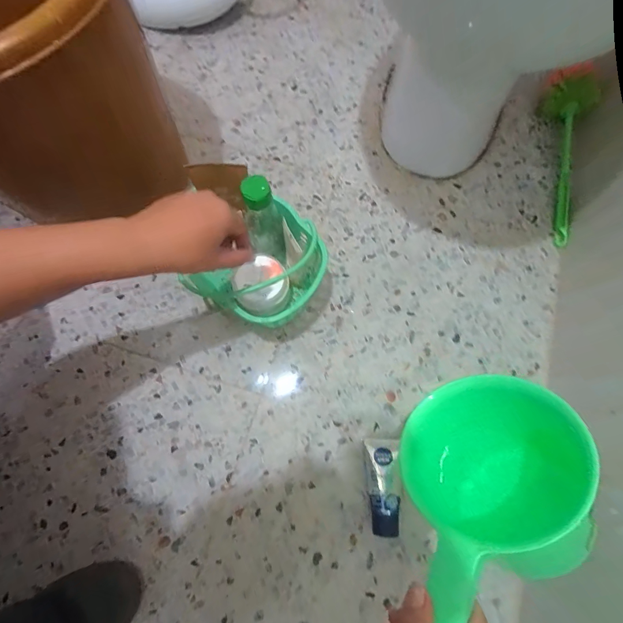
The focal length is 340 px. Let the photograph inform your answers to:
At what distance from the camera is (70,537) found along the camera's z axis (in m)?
0.451

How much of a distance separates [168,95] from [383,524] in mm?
814

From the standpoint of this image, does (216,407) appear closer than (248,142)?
Yes

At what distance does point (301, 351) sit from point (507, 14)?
63.8 cm

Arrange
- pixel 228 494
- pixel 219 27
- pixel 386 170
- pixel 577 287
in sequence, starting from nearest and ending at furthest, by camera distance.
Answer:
pixel 228 494 → pixel 577 287 → pixel 386 170 → pixel 219 27

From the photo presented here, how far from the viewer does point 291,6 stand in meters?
0.734

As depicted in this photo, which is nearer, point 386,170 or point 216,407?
point 216,407

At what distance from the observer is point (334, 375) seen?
1.689 feet

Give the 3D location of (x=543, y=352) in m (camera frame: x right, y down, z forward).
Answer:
(0.353, 0.062, 0.520)

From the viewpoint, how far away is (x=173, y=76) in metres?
0.680

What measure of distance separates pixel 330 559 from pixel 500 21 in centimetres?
86.0

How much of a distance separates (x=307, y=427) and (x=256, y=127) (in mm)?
544

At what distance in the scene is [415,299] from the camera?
0.548 m

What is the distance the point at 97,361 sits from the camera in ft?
1.699

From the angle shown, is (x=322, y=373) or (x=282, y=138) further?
(x=282, y=138)

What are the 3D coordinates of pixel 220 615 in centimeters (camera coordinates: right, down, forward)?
(-11.5, 38.4, 43.2)

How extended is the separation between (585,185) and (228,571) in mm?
787

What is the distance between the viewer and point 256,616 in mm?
431

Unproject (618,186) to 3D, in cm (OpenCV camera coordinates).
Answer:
(45.0, -18.3, 50.2)

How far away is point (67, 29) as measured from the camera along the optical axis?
0.274 meters

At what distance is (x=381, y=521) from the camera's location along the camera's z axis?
0.432 metres

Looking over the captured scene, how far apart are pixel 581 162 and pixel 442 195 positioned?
24.2cm

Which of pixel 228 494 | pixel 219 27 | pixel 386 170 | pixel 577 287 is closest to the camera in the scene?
pixel 228 494
